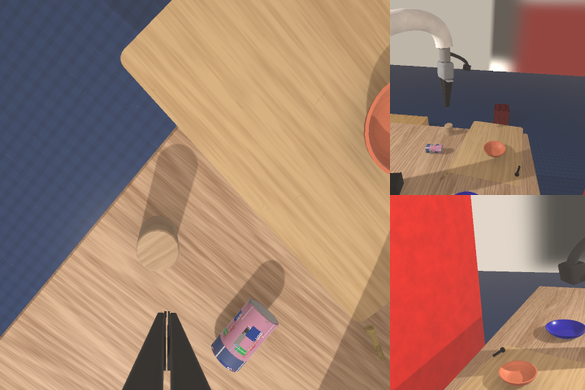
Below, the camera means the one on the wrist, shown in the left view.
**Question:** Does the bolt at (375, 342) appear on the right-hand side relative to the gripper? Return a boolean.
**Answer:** True

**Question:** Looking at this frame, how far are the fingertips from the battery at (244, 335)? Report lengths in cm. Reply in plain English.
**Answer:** Distance from the fingertips to the battery at (244, 335): 16 cm.

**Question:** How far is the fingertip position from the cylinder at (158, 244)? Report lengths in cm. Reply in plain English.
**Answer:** The Euclidean distance from the gripper fingertips to the cylinder at (158, 244) is 10 cm.

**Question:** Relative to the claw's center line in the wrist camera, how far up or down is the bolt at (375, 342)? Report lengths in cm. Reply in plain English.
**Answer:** In the wrist camera image, the vertical offset of the bolt at (375, 342) from the gripper's pointing line is 10 cm down.

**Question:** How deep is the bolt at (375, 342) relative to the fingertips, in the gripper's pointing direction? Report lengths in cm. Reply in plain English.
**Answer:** Measured along the approach axis, the fingertips are short of the bolt at (375, 342) by 14 cm.

